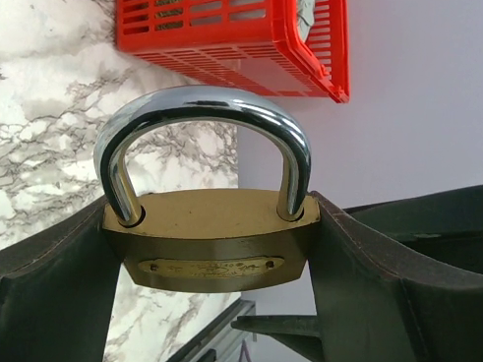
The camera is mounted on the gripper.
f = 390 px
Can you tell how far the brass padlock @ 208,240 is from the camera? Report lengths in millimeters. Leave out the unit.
109
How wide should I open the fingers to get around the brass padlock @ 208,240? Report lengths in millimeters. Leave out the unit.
55
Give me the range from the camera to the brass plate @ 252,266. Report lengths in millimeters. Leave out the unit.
117
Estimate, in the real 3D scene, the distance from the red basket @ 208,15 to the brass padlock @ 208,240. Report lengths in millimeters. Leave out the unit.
348
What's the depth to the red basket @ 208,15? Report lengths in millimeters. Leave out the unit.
413
